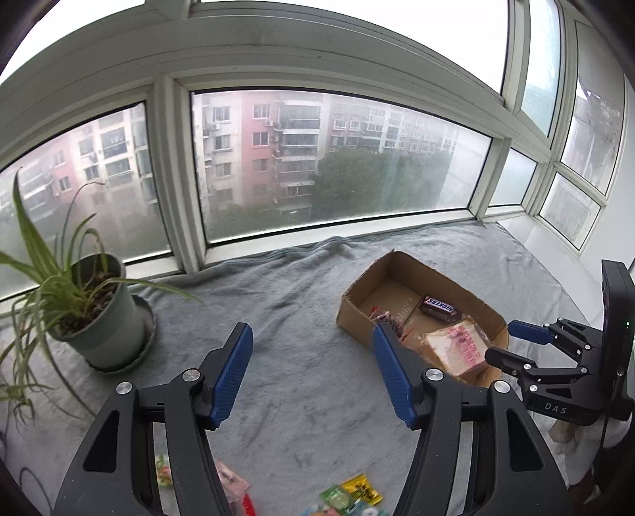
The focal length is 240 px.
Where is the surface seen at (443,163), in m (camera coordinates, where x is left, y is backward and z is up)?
(-0.351, -0.549, 0.271)

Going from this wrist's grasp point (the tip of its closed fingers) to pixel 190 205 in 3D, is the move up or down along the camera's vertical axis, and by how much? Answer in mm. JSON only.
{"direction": "up", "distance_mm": 125}

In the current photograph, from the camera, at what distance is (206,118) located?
11.43 inches

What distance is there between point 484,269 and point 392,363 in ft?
1.904

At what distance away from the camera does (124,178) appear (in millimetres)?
285

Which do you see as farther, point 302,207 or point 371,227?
point 371,227

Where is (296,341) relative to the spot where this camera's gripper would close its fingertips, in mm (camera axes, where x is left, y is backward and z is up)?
(23, -200, -73)

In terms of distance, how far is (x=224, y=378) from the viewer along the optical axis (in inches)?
2.95

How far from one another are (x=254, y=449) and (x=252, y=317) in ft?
0.631

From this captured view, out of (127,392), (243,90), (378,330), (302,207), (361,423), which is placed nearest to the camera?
(127,392)

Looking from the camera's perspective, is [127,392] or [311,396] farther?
[311,396]

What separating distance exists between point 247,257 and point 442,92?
1.621 feet

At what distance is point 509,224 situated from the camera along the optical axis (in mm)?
769

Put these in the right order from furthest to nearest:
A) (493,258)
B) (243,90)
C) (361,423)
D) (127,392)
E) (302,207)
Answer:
(493,258) > (302,207) > (243,90) > (361,423) > (127,392)

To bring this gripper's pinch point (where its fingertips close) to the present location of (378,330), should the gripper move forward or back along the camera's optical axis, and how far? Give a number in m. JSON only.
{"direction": "back", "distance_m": 0.025}

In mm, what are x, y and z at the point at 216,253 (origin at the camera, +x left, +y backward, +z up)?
(178, -428, 21)

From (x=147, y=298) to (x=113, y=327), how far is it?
0.462 feet

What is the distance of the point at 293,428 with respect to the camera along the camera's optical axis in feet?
0.777

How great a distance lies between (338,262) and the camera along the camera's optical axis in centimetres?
46.8

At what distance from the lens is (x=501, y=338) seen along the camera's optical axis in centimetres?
29.8

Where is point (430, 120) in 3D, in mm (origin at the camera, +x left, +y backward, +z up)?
(-271, -443, 331)

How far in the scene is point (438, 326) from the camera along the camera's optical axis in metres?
0.362

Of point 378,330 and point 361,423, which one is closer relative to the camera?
point 378,330

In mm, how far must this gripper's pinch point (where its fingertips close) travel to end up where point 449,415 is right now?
88

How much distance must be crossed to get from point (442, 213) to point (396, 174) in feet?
0.848

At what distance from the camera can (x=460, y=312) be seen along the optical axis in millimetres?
363

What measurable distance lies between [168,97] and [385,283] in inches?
17.68
